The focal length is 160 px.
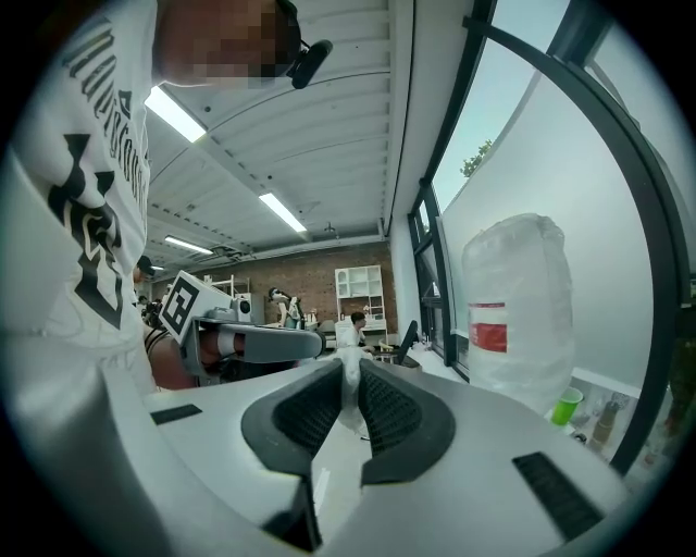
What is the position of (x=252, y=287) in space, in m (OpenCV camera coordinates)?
(-2.698, 0.227, 4.116)

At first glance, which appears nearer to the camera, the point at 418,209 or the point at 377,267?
the point at 418,209

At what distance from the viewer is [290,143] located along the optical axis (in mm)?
1430

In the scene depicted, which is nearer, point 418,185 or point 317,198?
point 418,185

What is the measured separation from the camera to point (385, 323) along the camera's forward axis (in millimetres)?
3354

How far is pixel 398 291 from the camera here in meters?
3.145

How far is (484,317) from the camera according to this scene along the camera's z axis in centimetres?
28.5

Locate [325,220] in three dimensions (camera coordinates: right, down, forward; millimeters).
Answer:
(-535, -1251, 3327)

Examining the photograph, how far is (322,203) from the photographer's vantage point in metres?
2.732

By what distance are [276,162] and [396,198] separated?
69.03 inches

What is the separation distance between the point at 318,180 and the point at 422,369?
9.122 feet

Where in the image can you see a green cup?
(564,406)

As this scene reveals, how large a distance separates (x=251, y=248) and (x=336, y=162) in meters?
3.471

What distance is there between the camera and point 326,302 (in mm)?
3856

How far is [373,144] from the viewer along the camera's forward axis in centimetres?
156.6

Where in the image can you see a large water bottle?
[514,311]

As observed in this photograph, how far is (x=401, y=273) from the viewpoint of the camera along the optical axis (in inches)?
106.56

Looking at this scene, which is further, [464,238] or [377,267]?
[377,267]

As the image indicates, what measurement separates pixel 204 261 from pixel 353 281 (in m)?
4.535
